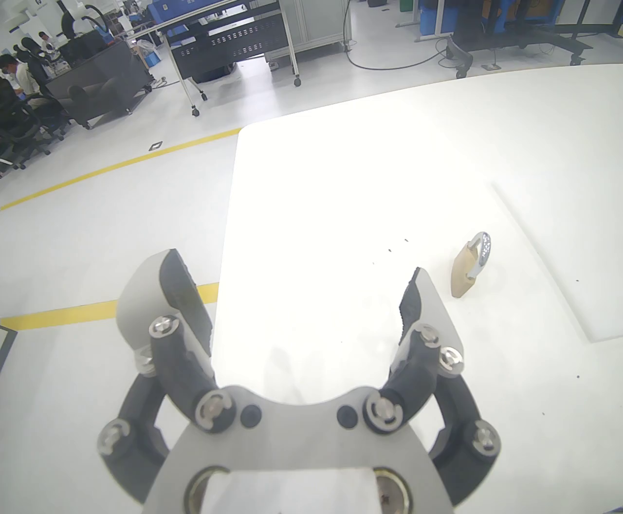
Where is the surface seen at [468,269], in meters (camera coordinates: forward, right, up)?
(0.195, 0.142, -0.011)

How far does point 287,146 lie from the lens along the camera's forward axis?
405 millimetres

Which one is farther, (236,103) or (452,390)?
(236,103)

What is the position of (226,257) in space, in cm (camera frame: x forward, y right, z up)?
(29.9, -9.8, -0.1)

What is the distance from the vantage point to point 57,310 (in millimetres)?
1333

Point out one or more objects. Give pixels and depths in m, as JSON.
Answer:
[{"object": "padlock", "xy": [467, 265], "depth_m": 0.198}]

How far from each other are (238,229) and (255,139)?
220 mm

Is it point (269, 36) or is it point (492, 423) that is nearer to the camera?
point (492, 423)

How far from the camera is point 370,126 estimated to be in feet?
1.287

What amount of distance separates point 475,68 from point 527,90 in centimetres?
212.2

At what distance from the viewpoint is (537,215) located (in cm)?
24.5

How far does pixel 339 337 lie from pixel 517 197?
26.7cm

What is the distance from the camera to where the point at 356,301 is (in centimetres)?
23.8

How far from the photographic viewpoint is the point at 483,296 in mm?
216

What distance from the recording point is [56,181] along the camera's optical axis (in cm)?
241.8

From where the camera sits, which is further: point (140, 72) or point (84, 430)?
point (140, 72)

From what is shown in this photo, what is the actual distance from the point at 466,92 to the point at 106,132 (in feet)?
13.151

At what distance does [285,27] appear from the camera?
201.4 centimetres
